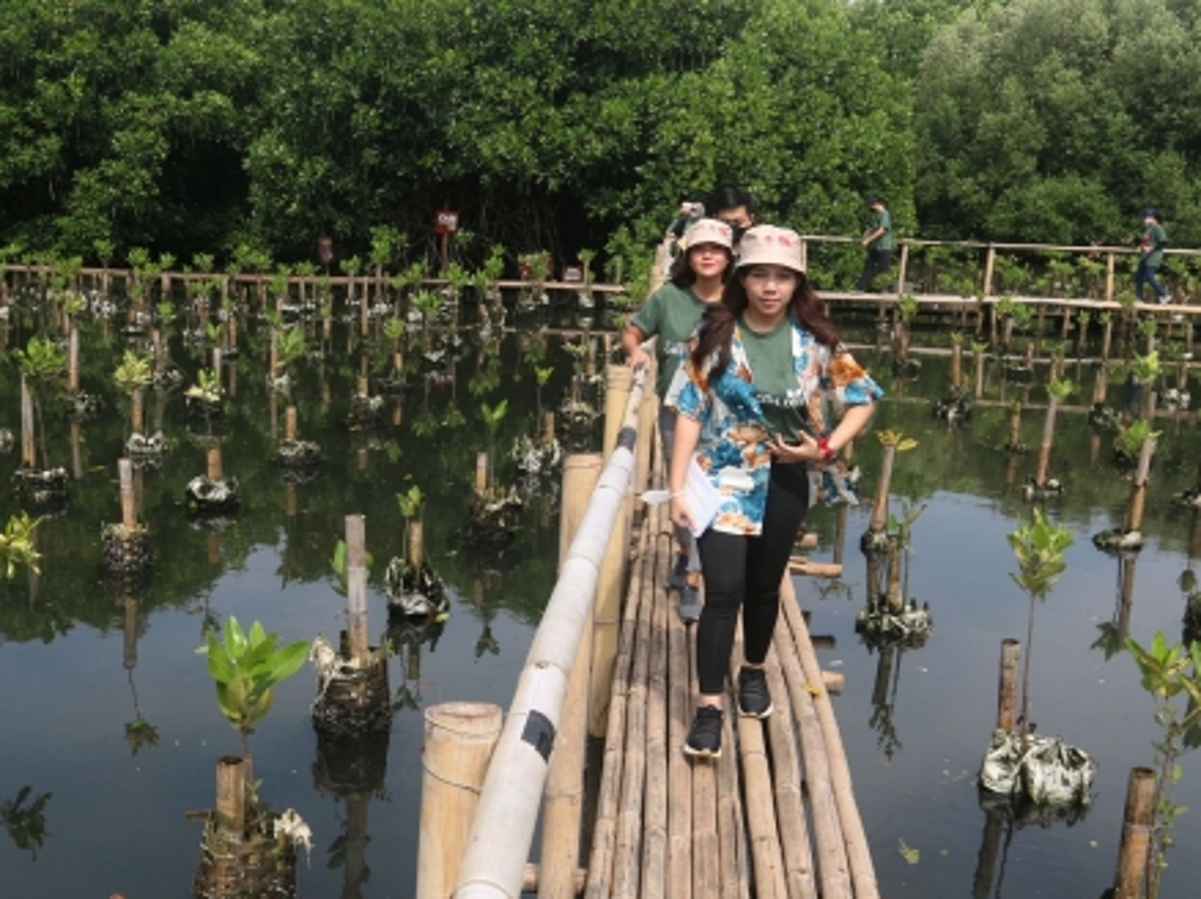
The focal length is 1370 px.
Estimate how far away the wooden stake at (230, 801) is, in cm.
610.4
